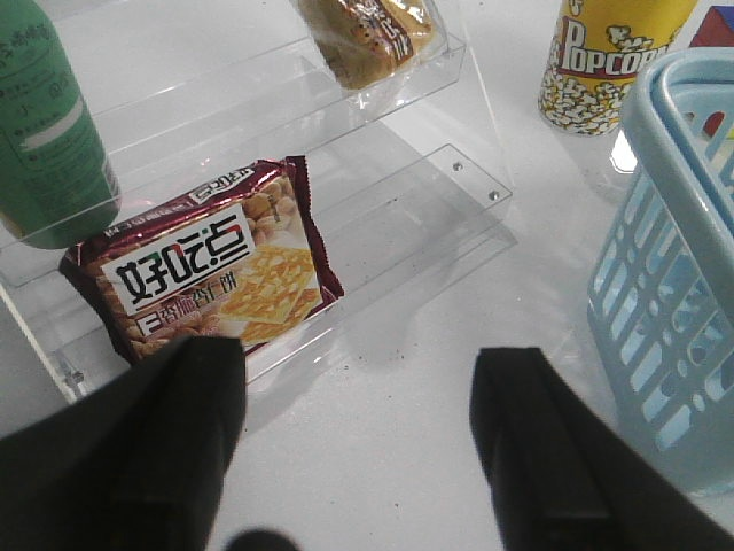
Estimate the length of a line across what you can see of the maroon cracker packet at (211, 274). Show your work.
Actual size ≈ 13.3 cm
Edge pixels: (105, 323), (314, 227)
Size in the image = √((314 - 105)² + (323 - 227)²) = 230 px
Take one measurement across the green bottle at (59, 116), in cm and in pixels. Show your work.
Actual size ≈ 10.7 cm
Edge pixels: (59, 40), (59, 247)
Size in the image = 247 - 40 = 207 px
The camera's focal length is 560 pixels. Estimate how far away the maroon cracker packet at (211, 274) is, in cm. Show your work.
Depth = focal length · actual size / size in the image = 560 · 13.3 / 230 = 32.4 cm
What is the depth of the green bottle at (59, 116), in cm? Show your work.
Depth = focal length · actual size / size in the image = 560 · 10.7 / 207 = 28.9 cm
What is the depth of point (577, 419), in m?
0.089
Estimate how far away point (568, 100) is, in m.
0.538
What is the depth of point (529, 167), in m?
0.531
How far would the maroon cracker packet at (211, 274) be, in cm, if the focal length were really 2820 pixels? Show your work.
Depth = focal length · actual size / size in the image = 2820 · 13.3 / 230 = 163.1 cm
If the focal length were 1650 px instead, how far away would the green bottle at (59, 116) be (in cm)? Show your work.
Depth = focal length · actual size / size in the image = 1650 · 10.7 / 207 = 85.3 cm
